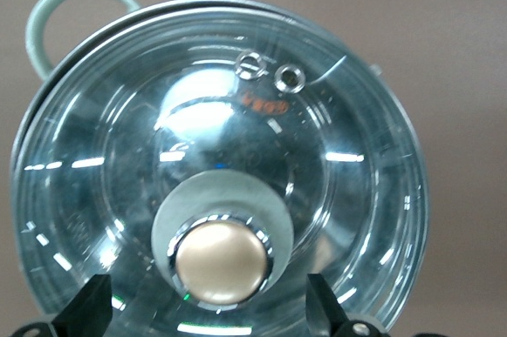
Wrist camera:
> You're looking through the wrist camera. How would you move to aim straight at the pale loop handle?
0.101 m left, then 0.134 m up.
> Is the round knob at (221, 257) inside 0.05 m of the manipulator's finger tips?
Yes.
